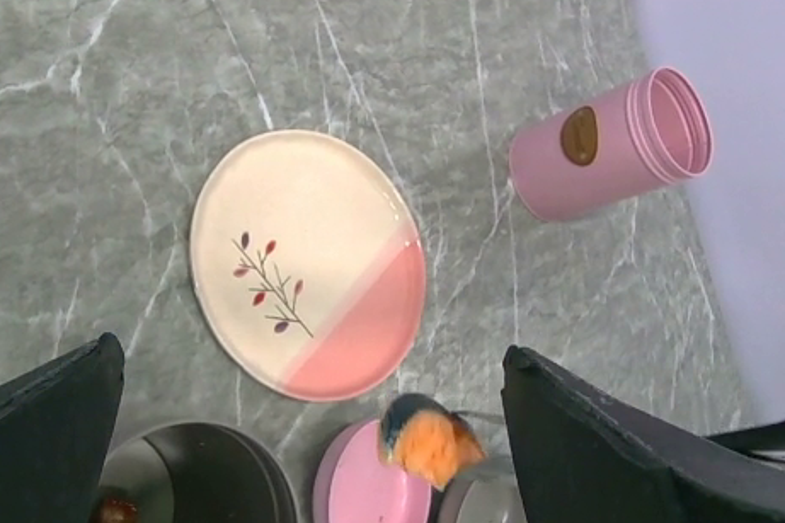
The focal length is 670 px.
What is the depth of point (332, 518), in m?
0.473
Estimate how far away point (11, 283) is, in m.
0.392
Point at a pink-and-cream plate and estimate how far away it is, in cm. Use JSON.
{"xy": [307, 247], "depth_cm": 51.1}
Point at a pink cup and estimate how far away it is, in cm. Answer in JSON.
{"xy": [639, 138], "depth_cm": 57.3}
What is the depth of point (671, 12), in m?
0.923
